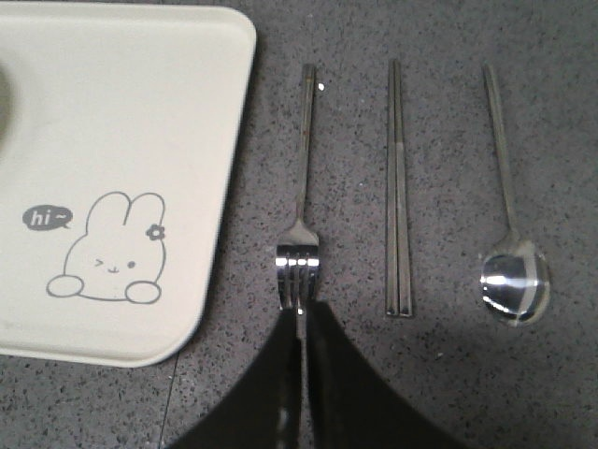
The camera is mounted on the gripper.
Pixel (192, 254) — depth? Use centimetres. ~27.2 cm
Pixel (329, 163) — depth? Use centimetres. ~29.8 cm
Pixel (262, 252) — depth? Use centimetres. ~27.3 cm
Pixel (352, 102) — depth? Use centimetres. ~31.9 cm
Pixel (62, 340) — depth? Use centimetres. ~25.1 cm
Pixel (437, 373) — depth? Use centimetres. ~23.8 cm
